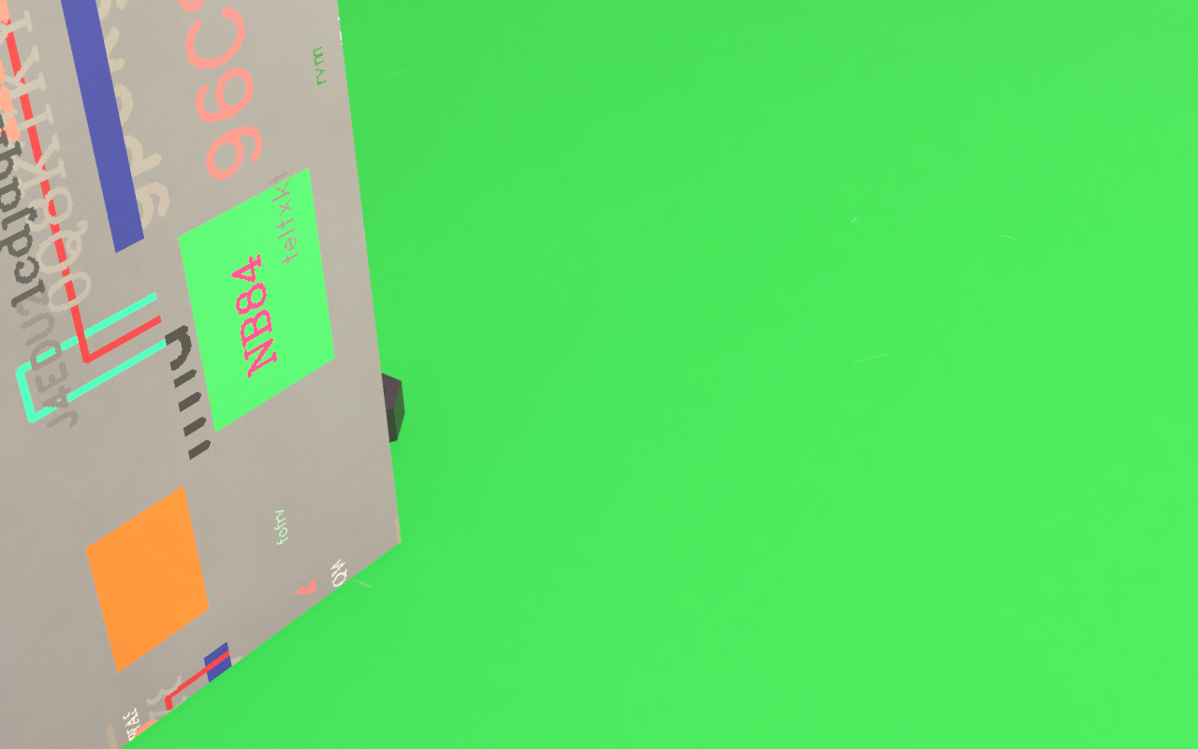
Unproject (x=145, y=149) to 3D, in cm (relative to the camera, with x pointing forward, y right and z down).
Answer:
(30.4, -7.8, -3.9)

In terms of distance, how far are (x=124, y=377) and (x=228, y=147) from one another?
0.046 meters

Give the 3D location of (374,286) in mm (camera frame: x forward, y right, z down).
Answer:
(492, -62, -24)

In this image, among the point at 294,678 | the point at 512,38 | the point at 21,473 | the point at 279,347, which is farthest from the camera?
the point at 512,38

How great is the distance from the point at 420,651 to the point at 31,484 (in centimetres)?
9.8

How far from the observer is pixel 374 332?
14.56 inches

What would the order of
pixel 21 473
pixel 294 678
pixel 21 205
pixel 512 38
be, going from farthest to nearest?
pixel 512 38 → pixel 294 678 → pixel 21 473 → pixel 21 205

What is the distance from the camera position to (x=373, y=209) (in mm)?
526

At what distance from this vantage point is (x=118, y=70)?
294 mm

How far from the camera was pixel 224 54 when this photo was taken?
1.017ft

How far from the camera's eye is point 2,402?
300mm

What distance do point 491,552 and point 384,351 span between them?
86mm

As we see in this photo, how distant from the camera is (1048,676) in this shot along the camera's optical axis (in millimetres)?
367

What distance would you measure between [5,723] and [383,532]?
0.097 m

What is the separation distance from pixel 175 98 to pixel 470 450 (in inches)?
5.86

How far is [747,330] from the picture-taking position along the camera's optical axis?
470 millimetres

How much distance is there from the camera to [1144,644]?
0.374 metres

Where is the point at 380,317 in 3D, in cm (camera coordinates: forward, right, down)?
(47.9, -5.9, -1.5)

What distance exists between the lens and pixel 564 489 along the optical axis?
1.375 ft

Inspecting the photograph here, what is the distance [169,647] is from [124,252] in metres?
0.090

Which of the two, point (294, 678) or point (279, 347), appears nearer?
point (279, 347)

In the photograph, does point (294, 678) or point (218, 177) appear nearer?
point (218, 177)

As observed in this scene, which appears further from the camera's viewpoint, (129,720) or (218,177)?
(129,720)
